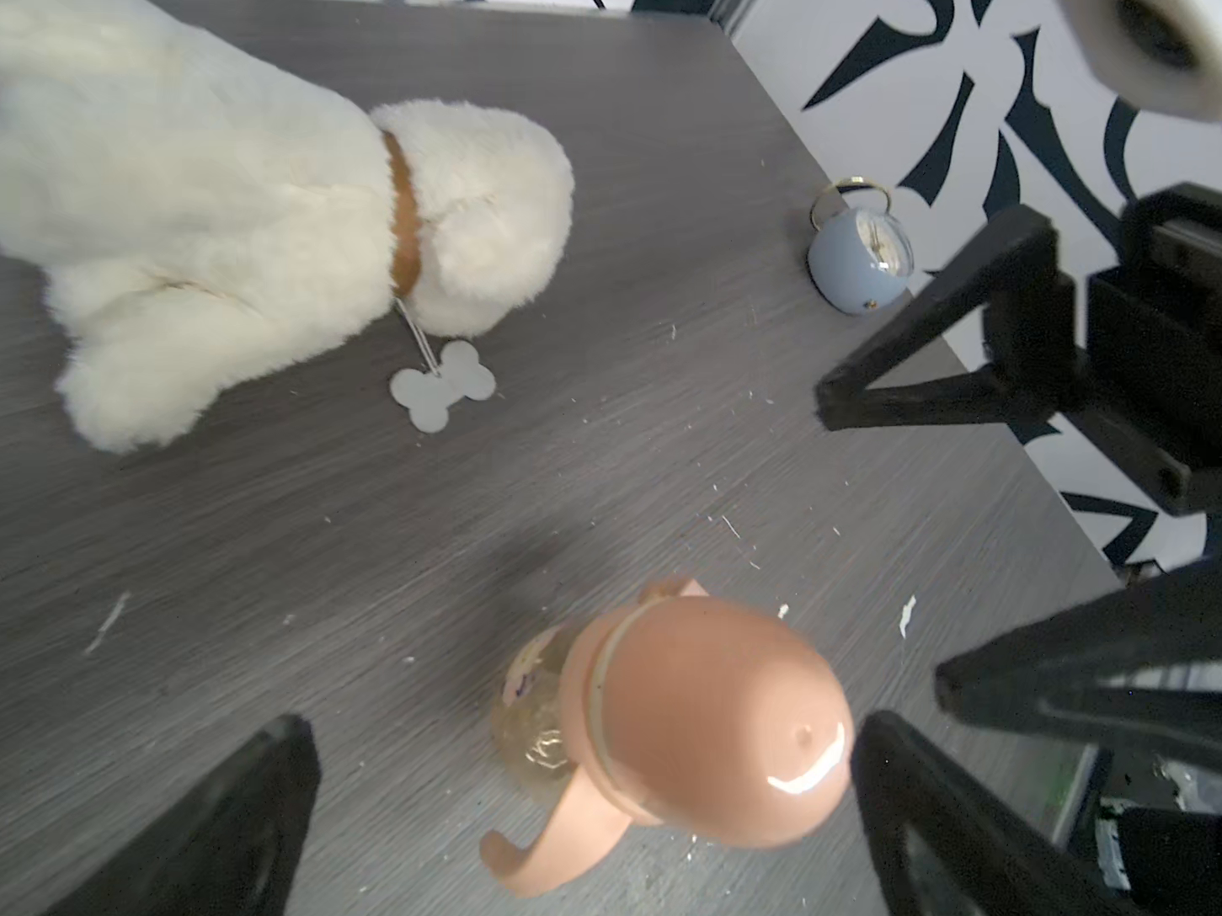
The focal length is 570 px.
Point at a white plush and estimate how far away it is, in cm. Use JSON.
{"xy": [157, 167], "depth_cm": 17.3}
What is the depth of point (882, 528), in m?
0.42
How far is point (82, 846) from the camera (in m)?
0.19
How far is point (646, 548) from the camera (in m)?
0.33
